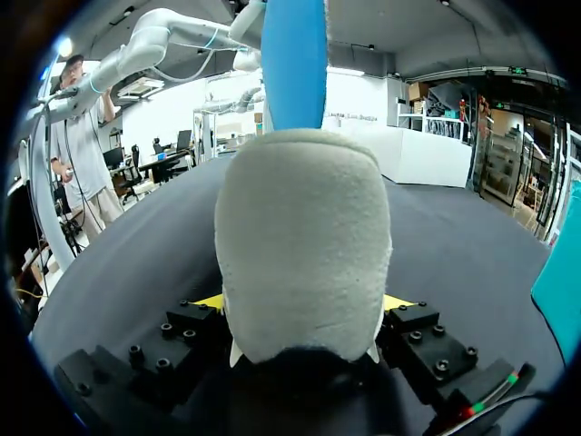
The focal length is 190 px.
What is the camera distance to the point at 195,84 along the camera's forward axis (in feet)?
10.837

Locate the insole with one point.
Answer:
(292, 64)

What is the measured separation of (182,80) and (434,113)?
18.785 feet

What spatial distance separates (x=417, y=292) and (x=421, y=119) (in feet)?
15.860

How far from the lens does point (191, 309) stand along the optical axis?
7.2 cm

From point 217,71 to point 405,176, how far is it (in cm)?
508.3

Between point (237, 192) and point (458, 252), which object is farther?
point (458, 252)

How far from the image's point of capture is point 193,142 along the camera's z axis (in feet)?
5.770

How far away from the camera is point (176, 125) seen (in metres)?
3.667

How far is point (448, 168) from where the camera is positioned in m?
0.419

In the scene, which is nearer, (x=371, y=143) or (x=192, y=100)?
(x=371, y=143)

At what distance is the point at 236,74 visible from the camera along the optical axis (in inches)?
133.59

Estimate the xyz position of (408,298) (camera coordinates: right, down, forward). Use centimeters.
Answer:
(8.9, 6.4, 13.6)

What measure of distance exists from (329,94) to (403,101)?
1.974m

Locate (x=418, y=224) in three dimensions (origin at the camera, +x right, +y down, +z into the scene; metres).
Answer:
(0.170, 0.002, 0.249)

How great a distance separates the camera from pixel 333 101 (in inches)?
152.78

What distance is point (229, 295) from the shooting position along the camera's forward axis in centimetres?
6.2

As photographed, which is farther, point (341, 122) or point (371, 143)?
point (341, 122)
